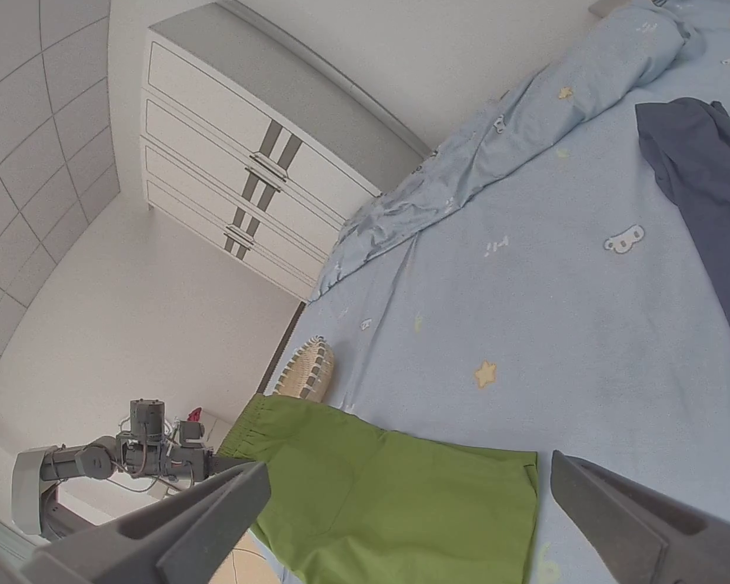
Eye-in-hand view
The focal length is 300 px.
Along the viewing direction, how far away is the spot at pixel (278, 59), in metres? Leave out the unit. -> 1.43
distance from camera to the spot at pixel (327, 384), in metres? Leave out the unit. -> 0.71
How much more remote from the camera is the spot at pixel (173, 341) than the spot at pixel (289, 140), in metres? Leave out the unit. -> 1.86
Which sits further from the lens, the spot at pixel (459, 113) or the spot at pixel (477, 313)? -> spot at pixel (459, 113)
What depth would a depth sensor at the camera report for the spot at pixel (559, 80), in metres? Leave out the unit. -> 0.49
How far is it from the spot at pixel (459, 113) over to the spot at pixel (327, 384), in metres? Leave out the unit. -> 1.56
